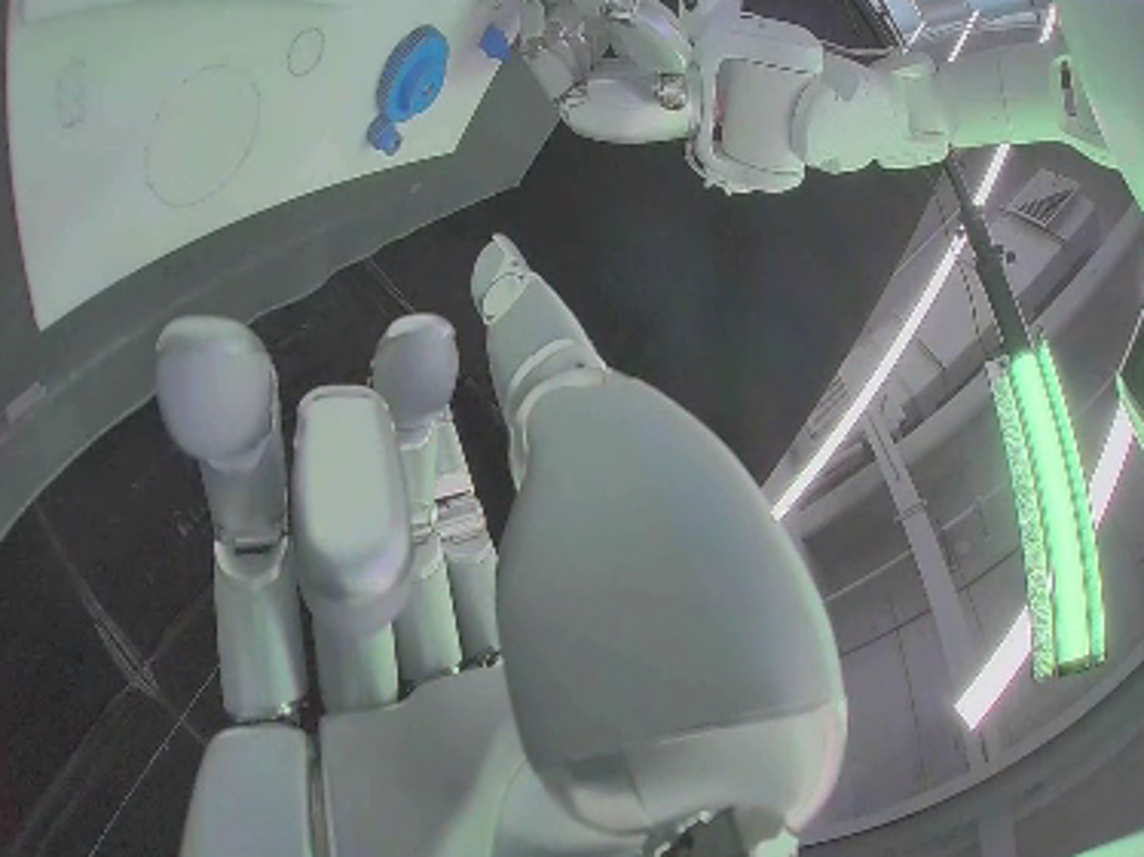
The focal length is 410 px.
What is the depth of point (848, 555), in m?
1.92
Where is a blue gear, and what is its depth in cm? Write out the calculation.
Location: (411, 81)
Edges: (391, 121), (436, 31)
Size in the image = √((436 − 391)² + (121 − 31)²) = 101 px
Actual size ≈ 6.0 cm
Distance from the camera = focal length × actual size / size in the image = 410 × 6.0 / 101 = 24.4 cm
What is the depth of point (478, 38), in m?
0.29
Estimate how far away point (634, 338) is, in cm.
117.1
